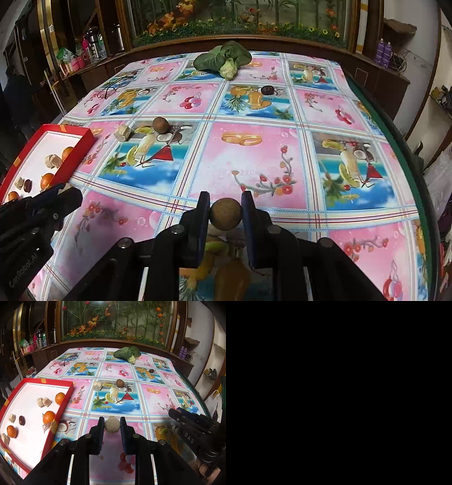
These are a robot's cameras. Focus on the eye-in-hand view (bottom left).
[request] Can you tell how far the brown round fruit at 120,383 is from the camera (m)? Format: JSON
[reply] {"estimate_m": 0.254}
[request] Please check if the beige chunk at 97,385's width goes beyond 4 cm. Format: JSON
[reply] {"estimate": false}
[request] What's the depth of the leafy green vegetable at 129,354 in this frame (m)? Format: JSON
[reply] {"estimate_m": 0.390}
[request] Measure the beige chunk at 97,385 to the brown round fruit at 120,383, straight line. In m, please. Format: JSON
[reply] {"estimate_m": 0.067}
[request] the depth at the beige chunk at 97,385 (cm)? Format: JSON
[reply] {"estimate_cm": 23.9}
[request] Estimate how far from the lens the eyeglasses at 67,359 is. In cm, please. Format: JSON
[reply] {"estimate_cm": 41.4}
